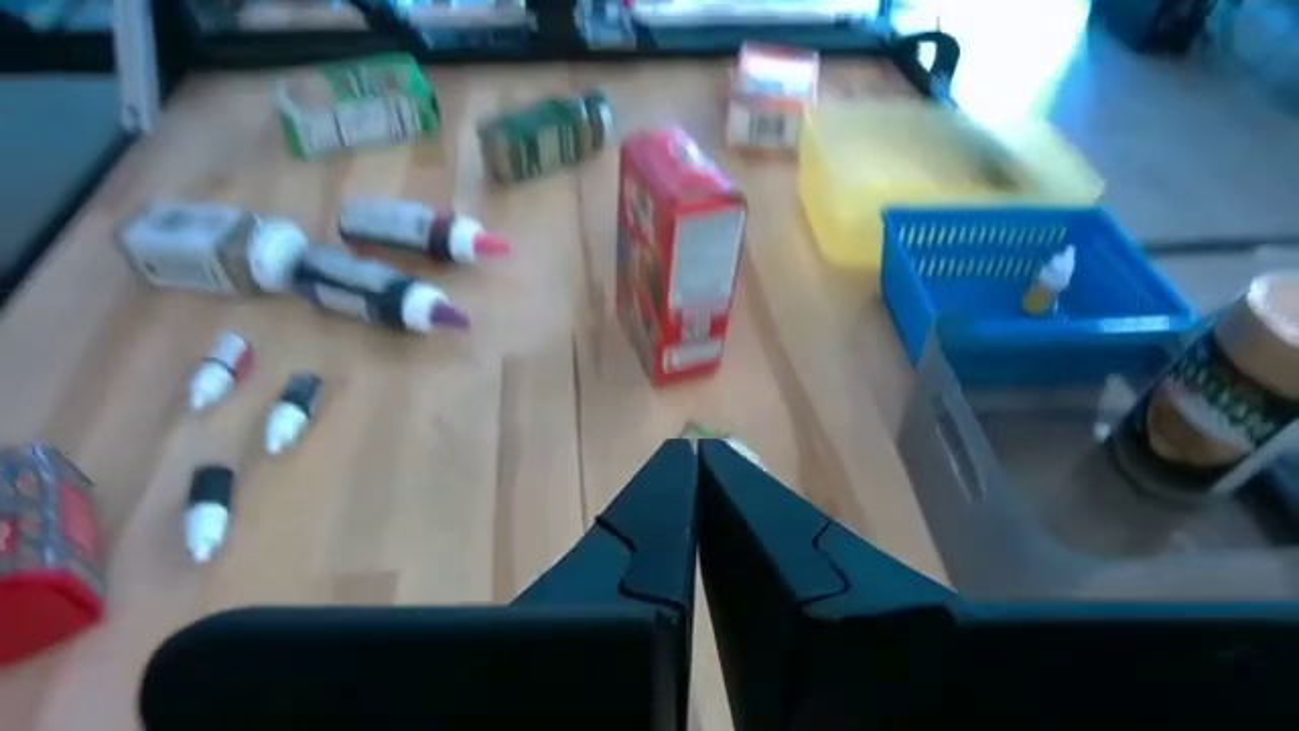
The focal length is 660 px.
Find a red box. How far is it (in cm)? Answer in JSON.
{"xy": [682, 210], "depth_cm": 30.6}
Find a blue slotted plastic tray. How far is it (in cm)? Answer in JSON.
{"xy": [967, 254], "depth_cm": 44.4}
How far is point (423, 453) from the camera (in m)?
0.355
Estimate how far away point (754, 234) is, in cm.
49.7
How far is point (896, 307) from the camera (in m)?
0.421
